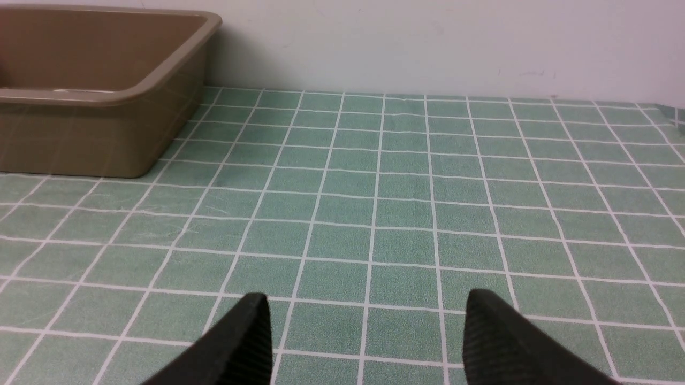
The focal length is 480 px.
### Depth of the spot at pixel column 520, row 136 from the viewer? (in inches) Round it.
About 19 in

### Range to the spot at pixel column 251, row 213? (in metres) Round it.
About 0.39 m

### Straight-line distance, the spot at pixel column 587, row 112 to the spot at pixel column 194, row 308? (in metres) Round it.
About 0.45 m

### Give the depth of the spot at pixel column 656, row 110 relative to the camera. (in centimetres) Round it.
About 53 cm

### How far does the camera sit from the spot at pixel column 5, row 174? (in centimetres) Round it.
About 43 cm

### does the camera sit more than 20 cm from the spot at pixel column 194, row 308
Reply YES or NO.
YES

